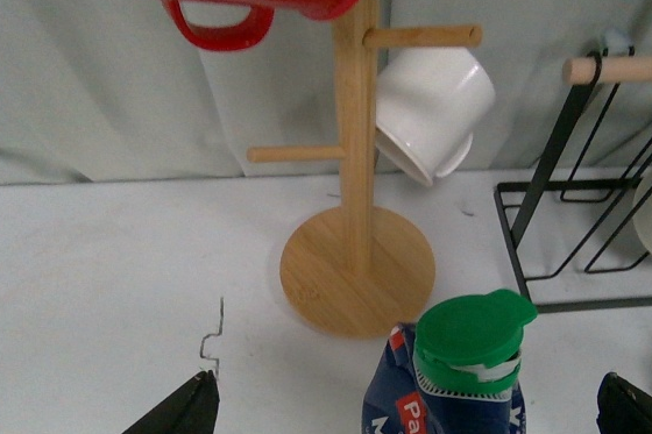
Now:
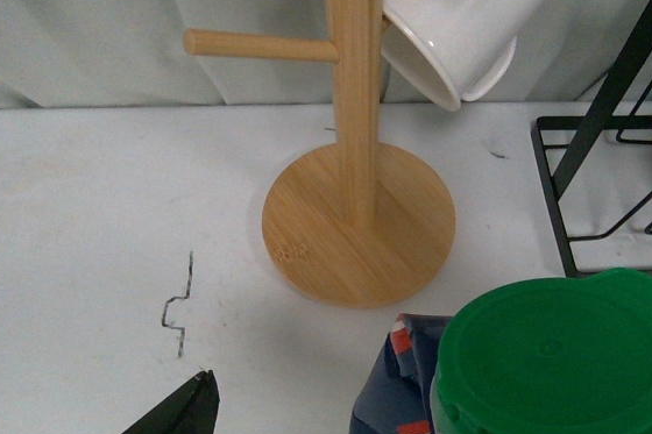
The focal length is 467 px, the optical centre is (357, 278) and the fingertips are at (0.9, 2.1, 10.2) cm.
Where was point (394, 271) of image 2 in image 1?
[387, 308]
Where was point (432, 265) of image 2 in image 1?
[418, 303]
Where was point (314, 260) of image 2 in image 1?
[324, 301]
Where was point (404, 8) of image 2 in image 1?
[389, 122]
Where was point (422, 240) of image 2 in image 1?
[408, 283]
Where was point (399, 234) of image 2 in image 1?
[391, 278]
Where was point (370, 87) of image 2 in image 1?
[368, 173]
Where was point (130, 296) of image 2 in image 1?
[174, 334]
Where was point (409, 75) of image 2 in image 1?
[394, 159]
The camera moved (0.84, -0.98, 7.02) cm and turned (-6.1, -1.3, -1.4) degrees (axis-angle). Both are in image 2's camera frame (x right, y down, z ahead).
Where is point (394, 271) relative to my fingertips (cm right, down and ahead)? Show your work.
Same point in image 1: (387, 308)
Lens distortion: small
With the camera's turn undone = (387, 308) rotated by (6.1, 1.3, 1.4) degrees = (397, 259)
Shift in y = 259 - 271 = -12 px
Pixels from centre = 259 - 278 = -19 px
Depth = (focal length × move down - pixels from centre × move ahead) / shift = (467 × (-0.98) - (-19) × 7.02) / (-12) = (-457.66 - (-133.38)) / (-12) = -324.28 / (-12) = 27.0 cm
Right of the camera = (x - centre x) × depth / focal length = (394 - 357) × 27.0 / 467 = 2.1 cm
Down from the camera = (y - centre y) × depth / focal length = (271 - 278) × 27.0 / 467 = -0.4 cm
Offset = (right, down, depth) - fingertips = (2.1, -0.4, 27.0) - (0.9, 2.1, 10.2) = (1.2, -2.5, 16.8) cm
Between the fingers? no
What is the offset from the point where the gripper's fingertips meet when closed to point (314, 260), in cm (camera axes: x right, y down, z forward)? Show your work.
Same point in image 1: (324, 301)
Lens distortion: small, but the shift is too small to rely on once the turn is undone
Estimated depth ≈ 28.3 cm
Right of the camera = (x - centre x) × depth / focal length = (314 - 357) × 28.3 / 467 = -2.6 cm
Down from the camera = (y - centre y) × depth / focal length = (260 - 278) × 28.3 / 467 = -1.1 cm
Offset = (right, down, depth) - fingertips = (-2.6, -1.1, 28.3) - (0.9, 2.1, 10.2) = (-3.5, -3.2, 18.1) cm
Between the fingers? no
